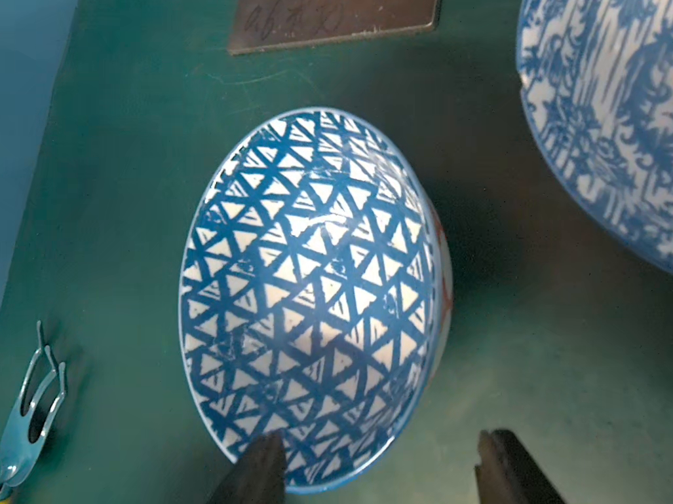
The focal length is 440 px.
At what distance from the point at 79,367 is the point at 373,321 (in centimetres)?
27.2

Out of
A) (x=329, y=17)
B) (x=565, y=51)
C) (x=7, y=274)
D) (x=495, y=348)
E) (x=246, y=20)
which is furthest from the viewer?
(x=7, y=274)

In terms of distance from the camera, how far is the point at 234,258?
198 millimetres

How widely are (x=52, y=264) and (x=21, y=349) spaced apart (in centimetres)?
8.0

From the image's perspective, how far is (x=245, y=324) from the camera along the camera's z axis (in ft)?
0.629

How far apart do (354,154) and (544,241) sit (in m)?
0.078

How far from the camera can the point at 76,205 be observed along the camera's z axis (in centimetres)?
38.8

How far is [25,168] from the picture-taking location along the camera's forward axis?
1.486 feet

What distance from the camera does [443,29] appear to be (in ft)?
0.623

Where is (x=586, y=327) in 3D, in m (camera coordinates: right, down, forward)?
(0.086, 0.024, 0.146)

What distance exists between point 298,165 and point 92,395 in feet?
0.824

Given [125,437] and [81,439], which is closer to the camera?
[125,437]

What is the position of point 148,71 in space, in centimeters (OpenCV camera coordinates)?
(-14.4, -13.1, 34.4)

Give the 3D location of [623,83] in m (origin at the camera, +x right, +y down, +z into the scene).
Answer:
(0.090, -0.049, 0.129)

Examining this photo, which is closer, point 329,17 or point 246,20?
point 329,17

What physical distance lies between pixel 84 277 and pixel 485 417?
32.5cm

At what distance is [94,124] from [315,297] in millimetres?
303

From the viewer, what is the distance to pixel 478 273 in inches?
6.75

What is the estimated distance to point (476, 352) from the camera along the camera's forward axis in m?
0.169

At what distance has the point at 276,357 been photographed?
18.6cm

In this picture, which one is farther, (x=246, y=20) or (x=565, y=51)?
(x=246, y=20)

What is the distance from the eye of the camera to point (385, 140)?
0.136m

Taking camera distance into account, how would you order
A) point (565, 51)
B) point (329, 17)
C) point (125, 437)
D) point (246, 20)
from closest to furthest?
1. point (565, 51)
2. point (329, 17)
3. point (246, 20)
4. point (125, 437)
